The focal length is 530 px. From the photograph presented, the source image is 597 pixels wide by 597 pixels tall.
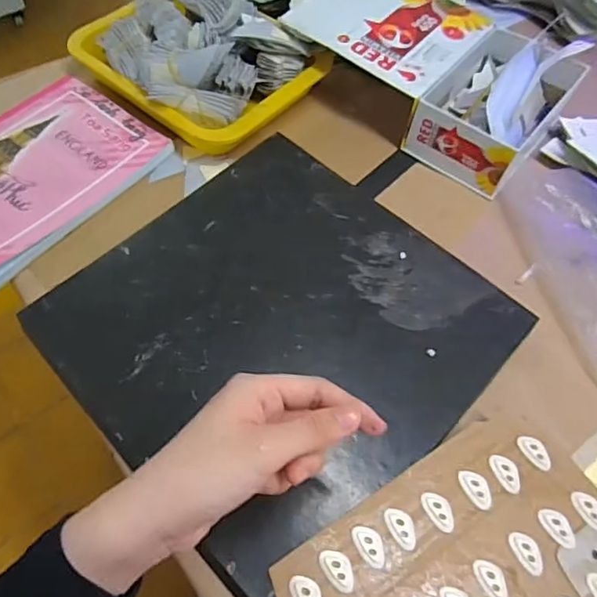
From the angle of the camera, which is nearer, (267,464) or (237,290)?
(267,464)

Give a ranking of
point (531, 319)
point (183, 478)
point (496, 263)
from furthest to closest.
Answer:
point (496, 263)
point (531, 319)
point (183, 478)

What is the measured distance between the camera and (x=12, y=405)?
1.055m

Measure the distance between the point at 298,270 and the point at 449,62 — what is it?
0.264 metres

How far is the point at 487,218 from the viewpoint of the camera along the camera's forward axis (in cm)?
53.6

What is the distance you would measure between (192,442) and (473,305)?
276 millimetres

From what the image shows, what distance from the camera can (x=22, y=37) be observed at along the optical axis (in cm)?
165.8

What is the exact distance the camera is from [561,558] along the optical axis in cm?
35.9

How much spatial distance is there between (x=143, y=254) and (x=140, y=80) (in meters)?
0.190

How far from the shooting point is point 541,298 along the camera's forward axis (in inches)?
18.75

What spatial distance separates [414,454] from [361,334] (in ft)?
0.315

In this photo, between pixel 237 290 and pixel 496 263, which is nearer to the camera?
pixel 237 290

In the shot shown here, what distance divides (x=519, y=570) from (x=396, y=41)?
0.468 m

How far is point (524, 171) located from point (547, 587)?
1.226 feet

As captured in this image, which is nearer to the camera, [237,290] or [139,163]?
[237,290]

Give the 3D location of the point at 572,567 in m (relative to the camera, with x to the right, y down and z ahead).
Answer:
(0.172, 0.170, 0.357)

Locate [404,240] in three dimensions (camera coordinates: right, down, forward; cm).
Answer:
(9.2, -5.1, 47.6)

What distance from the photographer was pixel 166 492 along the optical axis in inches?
9.81

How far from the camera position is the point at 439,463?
0.378 metres

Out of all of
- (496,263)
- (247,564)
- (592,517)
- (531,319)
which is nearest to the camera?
(247,564)

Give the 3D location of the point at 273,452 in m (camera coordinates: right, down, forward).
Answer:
(-0.013, 0.076, 0.263)

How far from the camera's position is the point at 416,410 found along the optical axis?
1.297 ft

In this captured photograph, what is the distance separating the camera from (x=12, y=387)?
1065 mm
